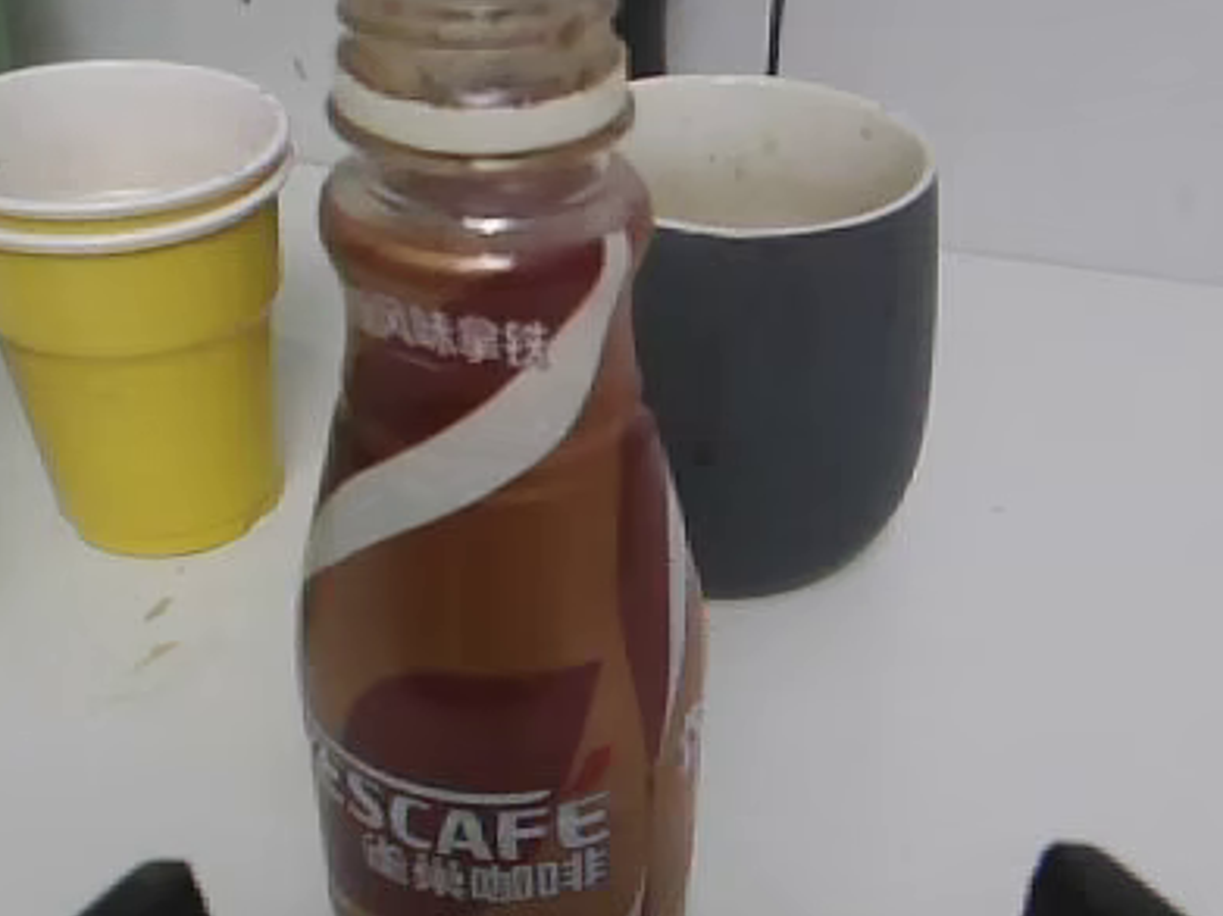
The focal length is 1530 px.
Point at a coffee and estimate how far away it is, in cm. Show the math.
Pixel: (495, 561)
Edges: (314, 518), (680, 518)
Apparent span = 680 - 314 = 366 px
Actual span ≈ 4.4 cm
Depth = focal length * actual span / apparent span = 1530 * 4.4 / 366 = 18.4 cm
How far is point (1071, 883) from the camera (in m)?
0.11
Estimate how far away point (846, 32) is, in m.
0.42
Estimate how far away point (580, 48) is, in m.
0.15
